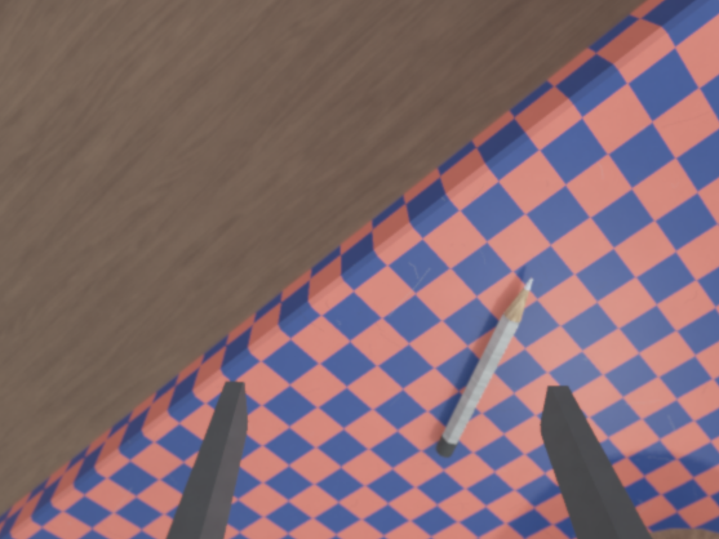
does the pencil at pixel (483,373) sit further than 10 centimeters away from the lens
yes

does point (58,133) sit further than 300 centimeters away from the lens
no

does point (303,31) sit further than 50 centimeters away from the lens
yes

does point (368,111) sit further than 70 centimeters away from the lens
yes

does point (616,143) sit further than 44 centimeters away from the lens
no

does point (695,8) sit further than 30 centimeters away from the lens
no

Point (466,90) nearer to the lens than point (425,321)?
no

